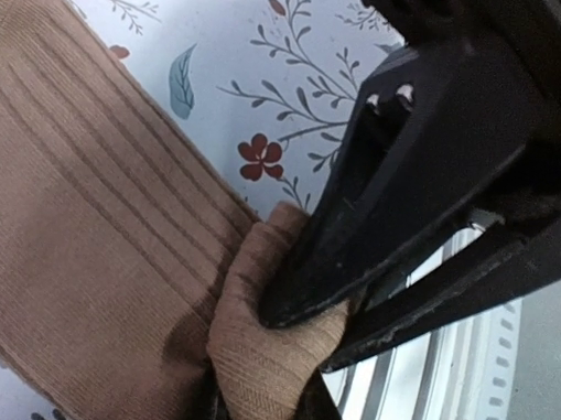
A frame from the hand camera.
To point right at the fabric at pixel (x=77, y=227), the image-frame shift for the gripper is up.
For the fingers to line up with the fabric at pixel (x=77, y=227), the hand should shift 0.047 meters to the left.
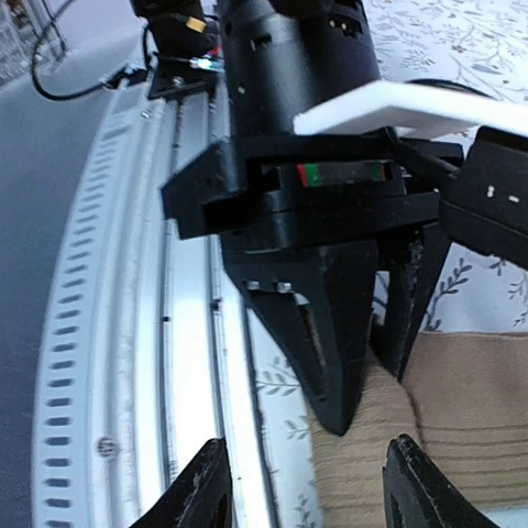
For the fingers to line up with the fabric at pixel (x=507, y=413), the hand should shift 0.089 meters to the right.
